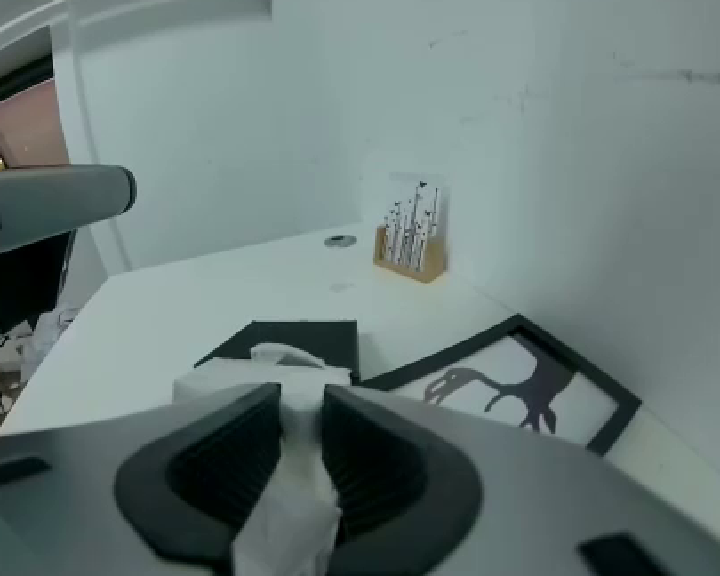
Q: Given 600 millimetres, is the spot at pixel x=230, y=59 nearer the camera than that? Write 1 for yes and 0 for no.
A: 0
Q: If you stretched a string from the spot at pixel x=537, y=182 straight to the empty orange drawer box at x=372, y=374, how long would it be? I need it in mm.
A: I don't see an empty orange drawer box.
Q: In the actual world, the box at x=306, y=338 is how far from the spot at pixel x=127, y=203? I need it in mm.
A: 182 millimetres
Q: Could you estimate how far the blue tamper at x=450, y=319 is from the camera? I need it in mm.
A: I don't see any blue tamper in this image.
